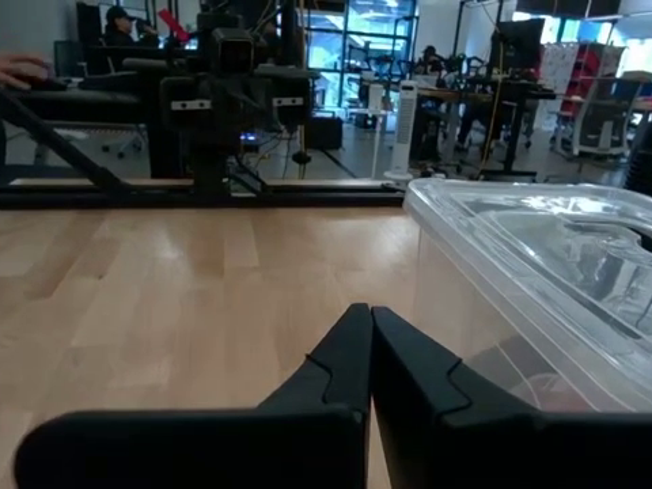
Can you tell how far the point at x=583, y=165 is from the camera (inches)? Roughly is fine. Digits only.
170
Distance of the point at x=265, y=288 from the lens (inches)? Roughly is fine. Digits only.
19
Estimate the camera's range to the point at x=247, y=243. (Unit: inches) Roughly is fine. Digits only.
23
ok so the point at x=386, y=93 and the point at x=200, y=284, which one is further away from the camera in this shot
point at x=386, y=93
